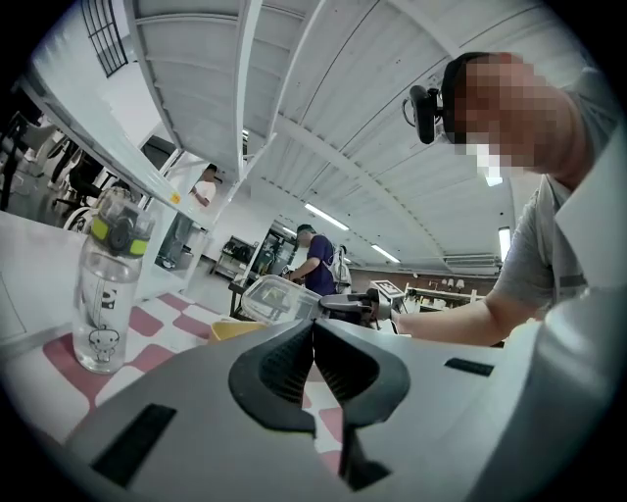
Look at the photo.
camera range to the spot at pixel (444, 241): 2.94 m
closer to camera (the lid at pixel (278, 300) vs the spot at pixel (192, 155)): The lid at pixel (278, 300)
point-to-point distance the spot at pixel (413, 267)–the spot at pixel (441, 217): 2.51 m
